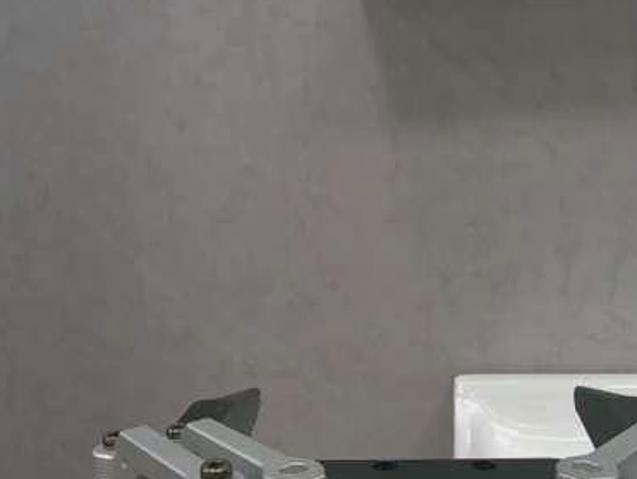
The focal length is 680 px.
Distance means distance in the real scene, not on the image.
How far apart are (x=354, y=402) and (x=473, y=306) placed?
15.4 cm

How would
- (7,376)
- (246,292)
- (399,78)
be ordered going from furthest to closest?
1. (7,376)
2. (246,292)
3. (399,78)

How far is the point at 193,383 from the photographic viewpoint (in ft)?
2.310

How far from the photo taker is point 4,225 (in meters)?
0.714

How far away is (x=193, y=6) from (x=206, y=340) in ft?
1.054

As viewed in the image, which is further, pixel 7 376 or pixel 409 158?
pixel 7 376

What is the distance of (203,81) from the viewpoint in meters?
0.642

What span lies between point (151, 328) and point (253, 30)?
12.26 inches

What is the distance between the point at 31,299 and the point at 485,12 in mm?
530

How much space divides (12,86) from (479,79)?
44.8 centimetres

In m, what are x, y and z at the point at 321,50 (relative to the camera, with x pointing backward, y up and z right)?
(-0.612, 0.170, 0.004)

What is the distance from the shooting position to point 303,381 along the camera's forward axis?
67.8 cm

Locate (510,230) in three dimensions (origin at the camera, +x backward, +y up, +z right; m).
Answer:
(-0.605, 0.008, 0.177)

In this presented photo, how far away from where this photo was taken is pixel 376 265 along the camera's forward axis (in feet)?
2.096

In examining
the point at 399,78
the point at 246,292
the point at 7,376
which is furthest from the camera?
the point at 7,376

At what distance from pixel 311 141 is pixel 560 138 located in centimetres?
22.5

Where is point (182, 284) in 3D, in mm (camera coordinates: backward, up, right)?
(-685, -44, -133)

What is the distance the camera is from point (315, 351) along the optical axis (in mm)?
669

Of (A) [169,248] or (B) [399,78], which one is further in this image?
(A) [169,248]

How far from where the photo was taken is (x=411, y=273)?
0.633m

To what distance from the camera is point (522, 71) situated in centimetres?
57.7

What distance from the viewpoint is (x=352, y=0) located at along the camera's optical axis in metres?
0.598
